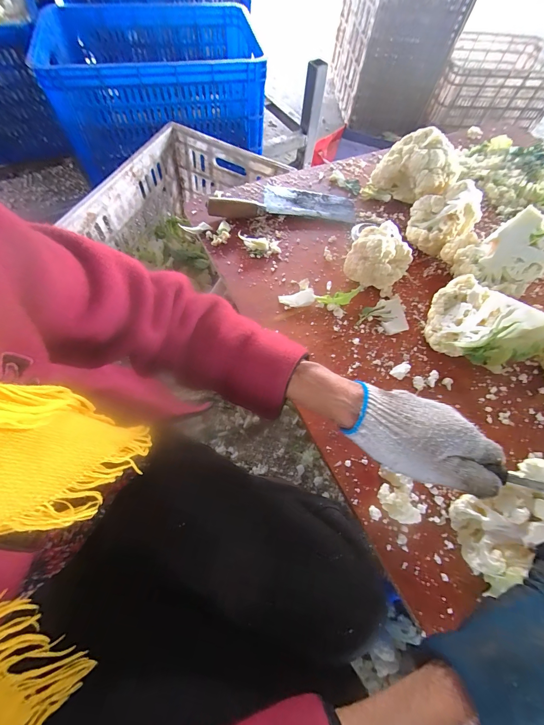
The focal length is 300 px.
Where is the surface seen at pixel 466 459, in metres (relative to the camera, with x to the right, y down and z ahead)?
(0.156, 0.078, 0.239)

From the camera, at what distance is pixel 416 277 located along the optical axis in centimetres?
48.4

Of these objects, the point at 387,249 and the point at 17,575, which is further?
the point at 387,249

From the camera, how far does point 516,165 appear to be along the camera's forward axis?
59.4 centimetres

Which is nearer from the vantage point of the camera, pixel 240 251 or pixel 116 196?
pixel 240 251

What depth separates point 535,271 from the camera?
41.6 centimetres

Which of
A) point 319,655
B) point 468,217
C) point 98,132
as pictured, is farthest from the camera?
point 98,132

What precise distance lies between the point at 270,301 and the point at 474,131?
685 mm

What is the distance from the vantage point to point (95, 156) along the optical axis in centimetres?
74.7

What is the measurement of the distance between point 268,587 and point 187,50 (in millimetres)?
1279

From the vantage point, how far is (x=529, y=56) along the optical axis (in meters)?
1.183

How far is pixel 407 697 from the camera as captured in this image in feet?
0.625

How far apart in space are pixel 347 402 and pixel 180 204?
87.3cm

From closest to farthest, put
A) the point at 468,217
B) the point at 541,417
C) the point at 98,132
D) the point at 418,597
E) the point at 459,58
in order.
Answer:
the point at 418,597
the point at 541,417
the point at 468,217
the point at 98,132
the point at 459,58

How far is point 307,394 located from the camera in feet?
0.882

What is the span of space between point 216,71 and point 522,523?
0.968 m

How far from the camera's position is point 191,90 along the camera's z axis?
693 mm

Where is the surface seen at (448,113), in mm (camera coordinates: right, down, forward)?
(690, -974, 1169)

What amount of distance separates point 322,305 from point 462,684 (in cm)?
38.7

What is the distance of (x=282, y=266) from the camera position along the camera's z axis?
47.8 centimetres

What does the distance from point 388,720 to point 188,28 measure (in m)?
1.391

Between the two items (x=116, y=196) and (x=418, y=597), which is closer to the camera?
(x=418, y=597)

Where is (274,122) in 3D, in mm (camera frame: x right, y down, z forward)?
(9, -1018, 1267)
